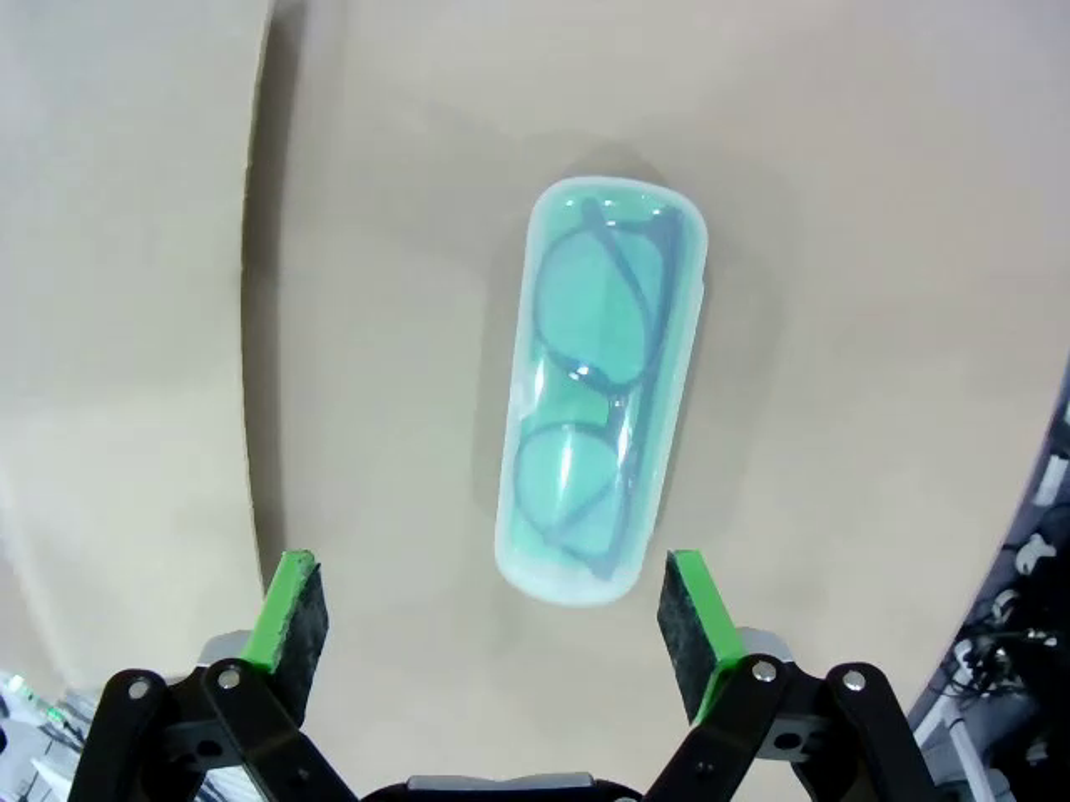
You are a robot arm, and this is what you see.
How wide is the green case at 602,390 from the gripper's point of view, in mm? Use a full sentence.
The span of the green case at 602,390 from edge to edge is 63 mm.

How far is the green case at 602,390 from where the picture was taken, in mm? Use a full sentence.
The green case at 602,390 sits 209 mm from the camera.

